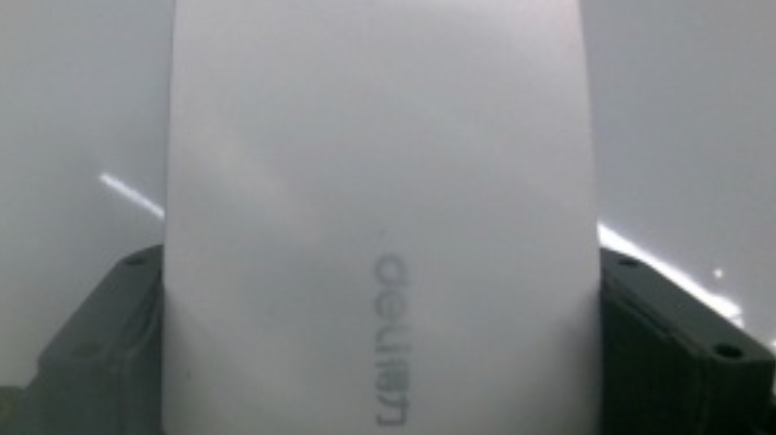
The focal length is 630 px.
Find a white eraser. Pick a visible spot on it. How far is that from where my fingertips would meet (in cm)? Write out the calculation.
Where the fingertips would meet: pixel (365, 283), depth ≈ 11.2 cm
White eraser: pixel (382, 229), depth ≈ 8.4 cm
Ahead = object depth - fingertip depth = 8.4 - 11.2 = -2.8 cm
Right of the fingertips ≈ 0.0 cm
Down from the fingertips ≈ -0.9 cm
Straight-line distance = √(ahead² + right² + down²) = √((-2.8)² + 0.0² + (-0.9)²) = 2.9 cm
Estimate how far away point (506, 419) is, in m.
0.08
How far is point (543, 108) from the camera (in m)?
0.09
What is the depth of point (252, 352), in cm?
8.1
